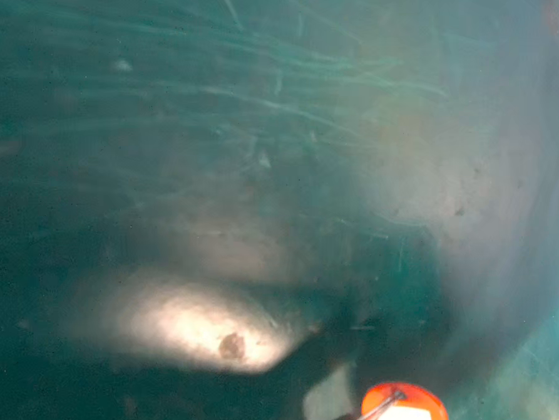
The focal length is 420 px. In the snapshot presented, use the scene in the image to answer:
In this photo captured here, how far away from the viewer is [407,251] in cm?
10.6

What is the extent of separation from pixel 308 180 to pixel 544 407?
0.558 ft

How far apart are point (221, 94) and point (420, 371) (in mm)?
92

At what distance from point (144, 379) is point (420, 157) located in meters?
0.073

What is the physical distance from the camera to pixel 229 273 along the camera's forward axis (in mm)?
85

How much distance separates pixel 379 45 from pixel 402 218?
3.9 cm

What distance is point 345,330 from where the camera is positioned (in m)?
0.101

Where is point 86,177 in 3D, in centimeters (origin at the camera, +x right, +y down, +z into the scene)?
(-2.7, -0.4, 7.1)

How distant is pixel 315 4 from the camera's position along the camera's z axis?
0.267 feet

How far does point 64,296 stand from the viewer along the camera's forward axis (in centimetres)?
7.3

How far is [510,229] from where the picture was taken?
0.128m

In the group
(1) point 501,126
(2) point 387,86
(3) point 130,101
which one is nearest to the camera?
(3) point 130,101

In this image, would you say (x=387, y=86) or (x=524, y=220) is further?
(x=524, y=220)

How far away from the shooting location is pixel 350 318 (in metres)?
0.102

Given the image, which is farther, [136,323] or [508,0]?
[508,0]

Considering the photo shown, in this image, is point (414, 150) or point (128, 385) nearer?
point (128, 385)

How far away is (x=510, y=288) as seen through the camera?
136mm

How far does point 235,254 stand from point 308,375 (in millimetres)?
34

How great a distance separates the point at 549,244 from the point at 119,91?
0.151 m

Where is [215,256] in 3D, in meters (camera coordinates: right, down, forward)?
(-0.010, 0.008, 0.083)

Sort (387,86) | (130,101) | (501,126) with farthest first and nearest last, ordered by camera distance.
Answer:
(501,126), (387,86), (130,101)

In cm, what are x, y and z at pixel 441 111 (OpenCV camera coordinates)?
(4.2, -2.3, 10.2)

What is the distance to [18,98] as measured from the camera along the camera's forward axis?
0.066m
